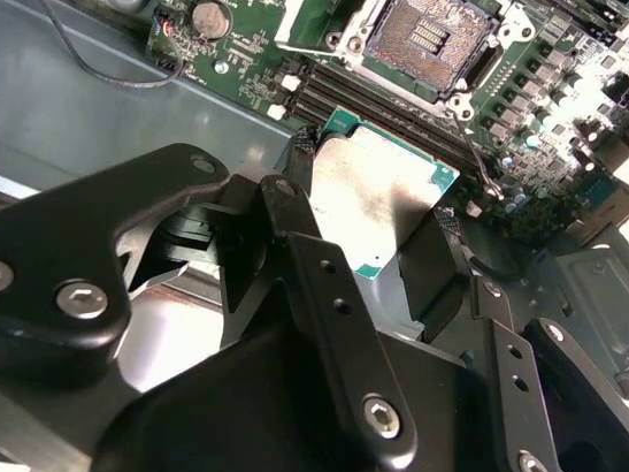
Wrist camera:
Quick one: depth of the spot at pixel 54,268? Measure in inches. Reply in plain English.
Somewhere near 2.6 inches.
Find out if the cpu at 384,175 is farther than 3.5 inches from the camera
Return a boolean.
True
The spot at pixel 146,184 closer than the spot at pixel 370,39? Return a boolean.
True
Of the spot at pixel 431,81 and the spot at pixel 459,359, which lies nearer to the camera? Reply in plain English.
the spot at pixel 459,359
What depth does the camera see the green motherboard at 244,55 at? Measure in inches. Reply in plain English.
It's roughly 10.5 inches from the lens.
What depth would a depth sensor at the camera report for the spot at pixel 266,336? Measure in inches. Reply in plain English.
3.1 inches.
